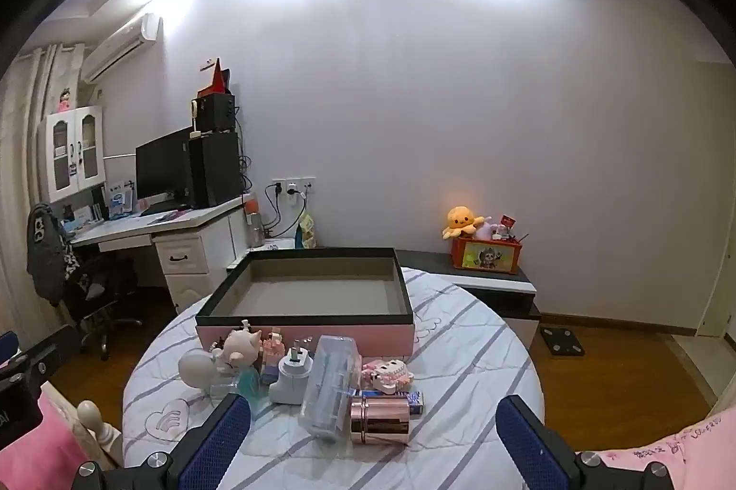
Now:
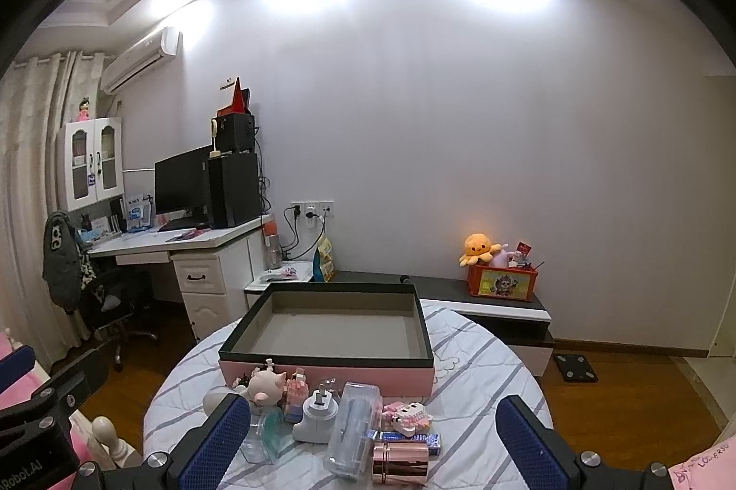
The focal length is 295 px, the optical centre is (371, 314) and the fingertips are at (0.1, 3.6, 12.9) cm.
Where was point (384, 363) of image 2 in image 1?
[362, 320]
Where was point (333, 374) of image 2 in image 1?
[310, 332]
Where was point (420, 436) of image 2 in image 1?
[401, 393]
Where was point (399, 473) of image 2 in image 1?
[379, 431]
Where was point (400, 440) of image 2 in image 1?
[380, 396]
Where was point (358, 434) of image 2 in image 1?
[334, 388]
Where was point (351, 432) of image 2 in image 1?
[327, 387]
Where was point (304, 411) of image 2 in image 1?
[279, 370]
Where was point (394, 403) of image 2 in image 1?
[374, 361]
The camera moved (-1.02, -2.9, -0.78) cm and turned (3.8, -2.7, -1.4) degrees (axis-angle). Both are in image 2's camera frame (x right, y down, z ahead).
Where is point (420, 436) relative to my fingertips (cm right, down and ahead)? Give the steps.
Same point in image 1: (401, 393)
Lens distortion: too large to triangulate
Depth ≈ 29.6 cm
Right of the camera ≈ 5.3 cm
Down from the camera ≈ 13.2 cm
From the fingertips = (right, down, depth) - fingertips = (5.3, 13.2, 29.6) - (0.1, 3.6, 12.9) = (5.2, 9.6, 16.7) cm
If I closed now, would that point be between the fingertips? no
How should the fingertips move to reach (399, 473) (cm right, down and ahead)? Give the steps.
Same point in image 1: (379, 431)
Lens distortion: too large to triangulate
Depth ≈ 24.2 cm
Right of the camera ≈ 2.6 cm
Down from the camera ≈ 14.6 cm
From the fingertips = (right, down, depth) - fingertips = (2.6, 14.6, 24.2) - (0.1, 3.6, 12.9) = (2.5, 11.0, 11.3) cm
If I closed now, would that point be between the fingertips? no
